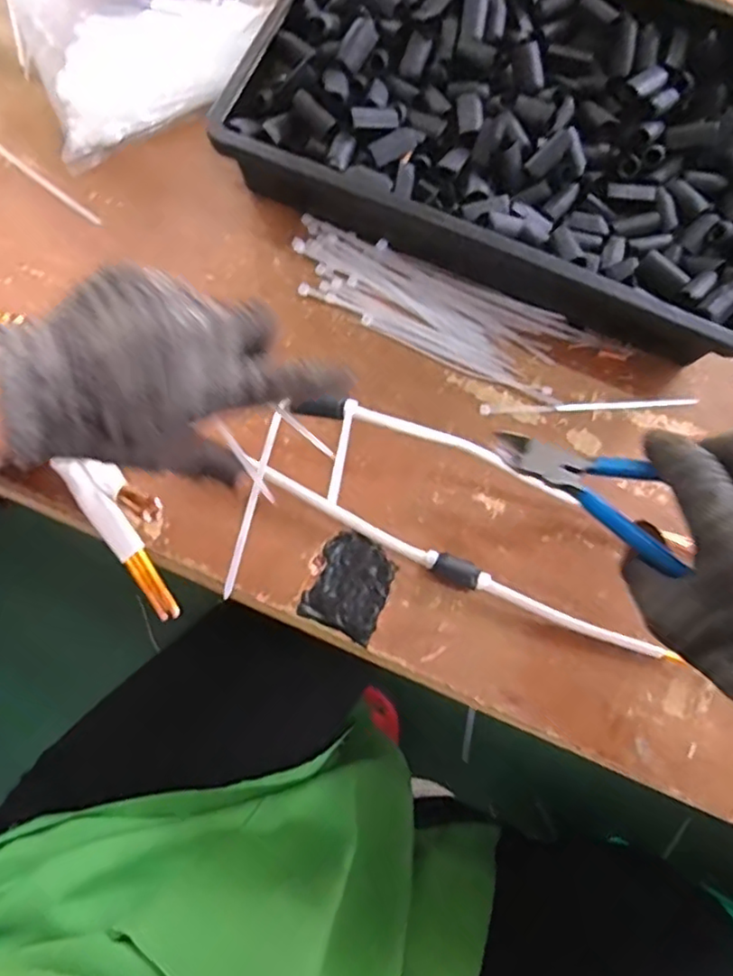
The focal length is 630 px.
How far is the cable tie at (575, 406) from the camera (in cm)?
42.8
